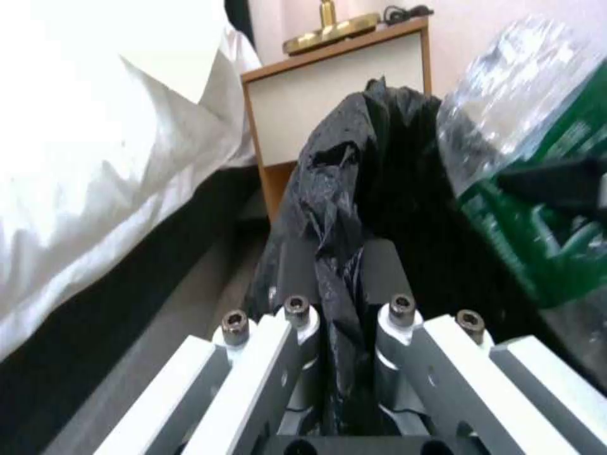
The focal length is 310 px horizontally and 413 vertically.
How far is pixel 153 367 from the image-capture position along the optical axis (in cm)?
53.7

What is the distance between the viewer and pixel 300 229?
12.6 cm

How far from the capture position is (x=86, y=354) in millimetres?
415

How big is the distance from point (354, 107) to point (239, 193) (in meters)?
0.714

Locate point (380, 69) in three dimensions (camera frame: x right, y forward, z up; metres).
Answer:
(0.148, 0.607, 0.239)

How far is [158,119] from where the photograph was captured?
47.0 cm

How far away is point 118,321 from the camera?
465 millimetres

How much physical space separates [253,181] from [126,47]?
47.3 centimetres

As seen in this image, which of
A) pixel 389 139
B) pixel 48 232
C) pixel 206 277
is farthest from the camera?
pixel 206 277

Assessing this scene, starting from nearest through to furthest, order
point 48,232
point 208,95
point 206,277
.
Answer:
point 48,232 → point 208,95 → point 206,277

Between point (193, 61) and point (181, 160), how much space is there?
0.133 metres

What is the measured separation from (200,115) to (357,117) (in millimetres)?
483

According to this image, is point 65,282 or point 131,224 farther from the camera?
point 131,224

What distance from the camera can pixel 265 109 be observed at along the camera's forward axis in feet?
2.286

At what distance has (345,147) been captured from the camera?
0.129 meters

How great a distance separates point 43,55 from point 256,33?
27.57 inches

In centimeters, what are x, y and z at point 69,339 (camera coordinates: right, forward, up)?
(-29.7, 39.0, -10.2)

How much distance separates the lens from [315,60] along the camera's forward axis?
0.627 metres

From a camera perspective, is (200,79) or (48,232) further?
(200,79)

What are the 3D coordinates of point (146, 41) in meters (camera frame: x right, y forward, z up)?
(-0.227, 0.440, 0.204)

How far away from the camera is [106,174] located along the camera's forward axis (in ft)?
1.275

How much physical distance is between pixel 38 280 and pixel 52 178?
0.268 ft
